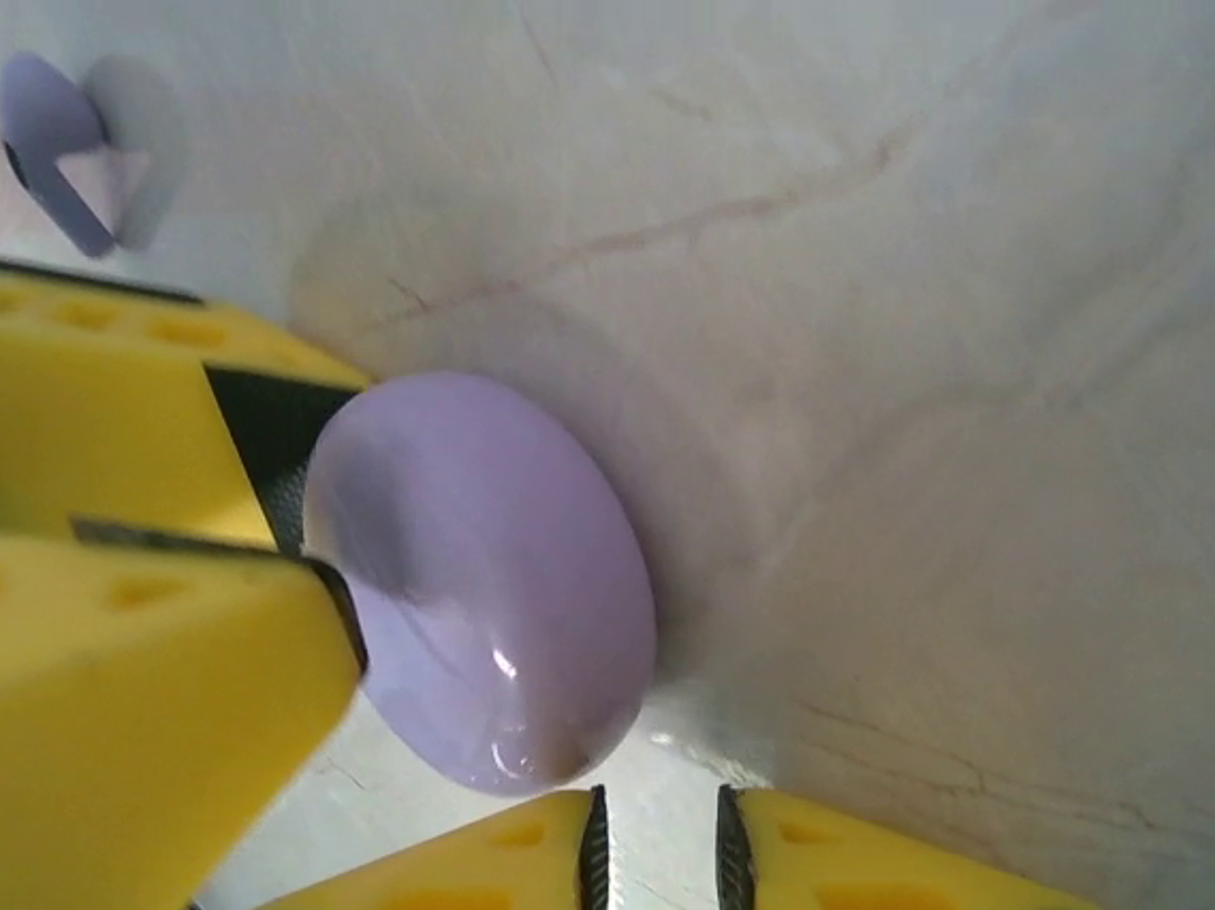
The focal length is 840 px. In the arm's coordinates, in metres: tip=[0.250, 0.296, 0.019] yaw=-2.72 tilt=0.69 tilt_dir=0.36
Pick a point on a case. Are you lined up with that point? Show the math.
Case: at (475, 612)
Where the gripper would land, going straight down: (709, 786)
Error right in the picture ~ -0.014 m
Error up in the picture ~ 0.028 m
Picture right, in the arm's axes = (cos(yaw), sin(yaw)) = (cos(-2.72), sin(-2.72)) = (-0.912, -0.409)
Picture up, in the arm's axes = (-sin(yaw), cos(yaw)) = (0.409, -0.912)
Move = error right * picture right + error up * picture up = -0.014 * (-0.912, -0.409) + 0.028 * (0.409, -0.912) = (0.024, -0.020) m
New position = tip + move = (0.250, 0.296) + (0.024, -0.020) = (0.274, 0.276) m
Distance to move = sqrt(0.024**2 + (-0.020)**2) = 0.031 m
Lined up (within 0.02 m)? 0.031 >= 0.02, so no
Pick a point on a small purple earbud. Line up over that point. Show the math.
Small purple earbud: at (56, 142)
Where the gripper would land, going straight down: (709, 786)
Error right in the picture ~ -0.123 m
Error up in the picture ~ 0.072 m
Picture right, in the arm's axes = (cos(yaw), sin(yaw)) = (cos(-2.72), sin(-2.72)) = (-0.912, -0.409)
Picture up, in the arm's axes = (-sin(yaw), cos(yaw)) = (0.409, -0.912)
Move = error right * picture right + error up * picture up = -0.123 * (-0.912, -0.409) + 0.072 * (0.409, -0.912) = (0.142, -0.015) m
New position = tip + move = (0.250, 0.296) + (0.142, -0.015) = (0.392, 0.281) m
Distance to move = sqrt(0.142**2 + (-0.015)**2) = 0.143 m
Already lined up (within 0.02 m)? 0.143 >= 0.02, so no
